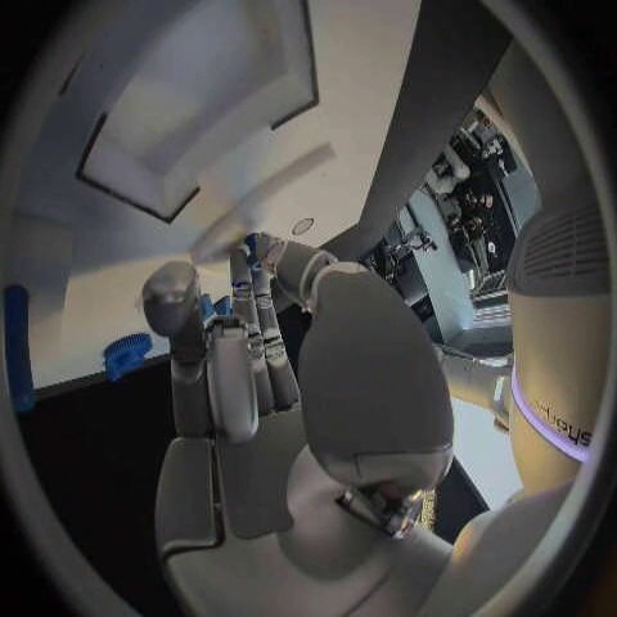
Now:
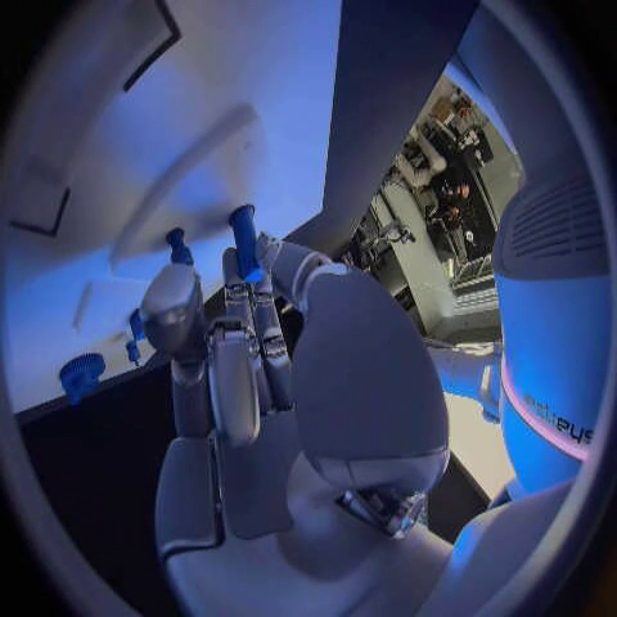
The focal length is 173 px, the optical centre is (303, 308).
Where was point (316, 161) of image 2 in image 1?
[362, 184]
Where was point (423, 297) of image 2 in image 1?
[443, 307]
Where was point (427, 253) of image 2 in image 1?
[448, 263]
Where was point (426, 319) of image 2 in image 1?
[444, 330]
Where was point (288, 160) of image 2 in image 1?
[342, 183]
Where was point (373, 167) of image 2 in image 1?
[404, 186]
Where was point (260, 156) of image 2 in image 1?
[324, 180]
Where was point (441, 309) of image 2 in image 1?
[461, 320]
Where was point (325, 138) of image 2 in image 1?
[372, 166]
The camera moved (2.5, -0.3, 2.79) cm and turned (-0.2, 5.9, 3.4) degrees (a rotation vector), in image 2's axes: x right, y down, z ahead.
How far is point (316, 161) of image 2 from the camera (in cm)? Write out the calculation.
Match in image 1: (362, 184)
Lens distortion: too large to triangulate
Depth by eye ≈ 12.3 cm
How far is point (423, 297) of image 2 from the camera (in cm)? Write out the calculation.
Match in image 1: (443, 307)
Lens distortion: too large to triangulate
Depth by eye ≈ 253.9 cm
